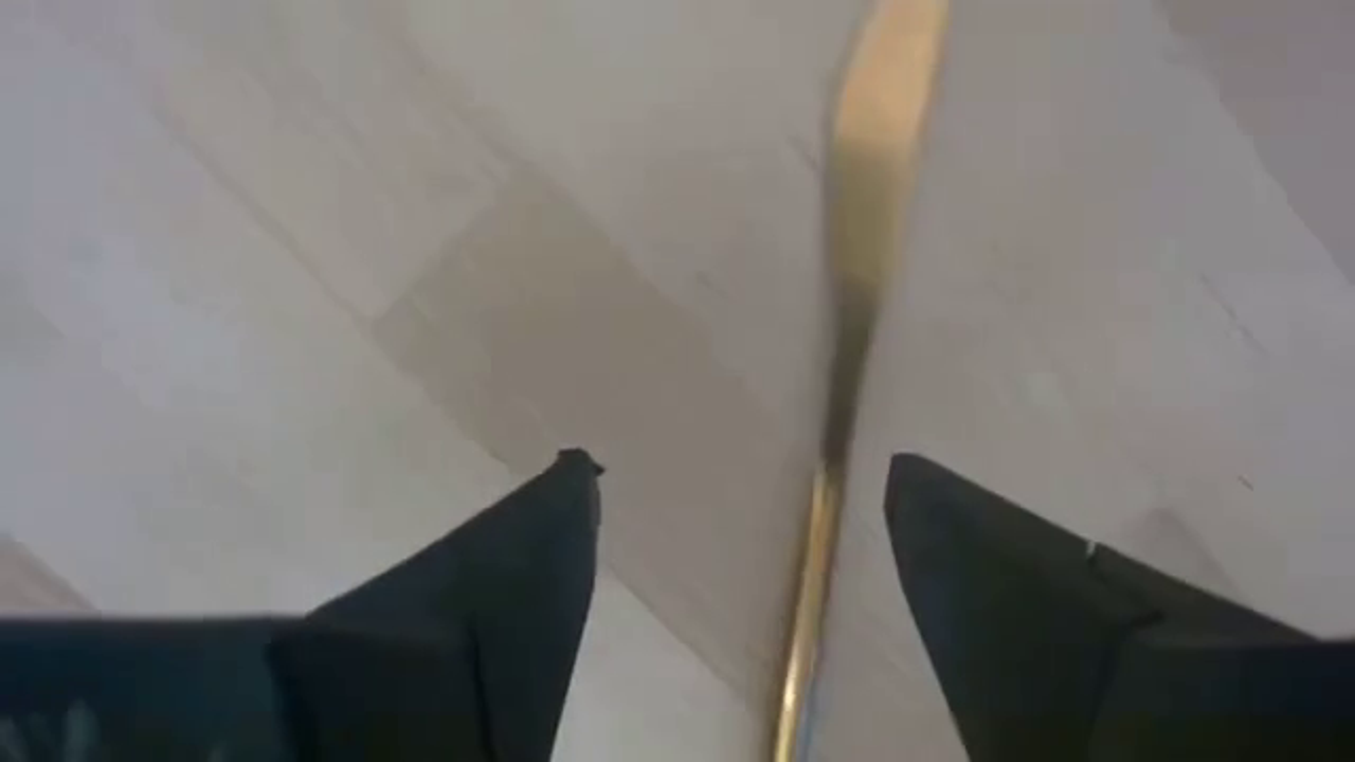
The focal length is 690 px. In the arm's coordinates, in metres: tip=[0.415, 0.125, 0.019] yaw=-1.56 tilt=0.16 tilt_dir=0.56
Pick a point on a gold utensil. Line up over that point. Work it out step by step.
Gold utensil: at (852, 337)
Going straight down, the gripper lands at: (736, 438)
Gap right in the image ≈ 0.022 m
Gap up in the image ≈ 0.022 m
Image right, in the arm's axes = (cos(yaw), sin(yaw)) = (cos(-1.56), sin(-1.56)) = (0.011, -1.000)
Image up, in the arm's axes = (-sin(yaw), cos(yaw)) = (1.000, 0.011)
Move = gap right × image right + gap up × image up = 0.022 × (0.011, -1.000) + 0.022 × (1.000, 0.011) = (0.022, -0.022) m
Target = tip + move = (0.415, 0.125) + (0.022, -0.022) = (0.437, 0.103) m
Length of the move = √(0.022² + (-0.022)²) = 0.031 m
Lined up before the move (within 0.02 m)? 0.031 ≥ 0.02, so no
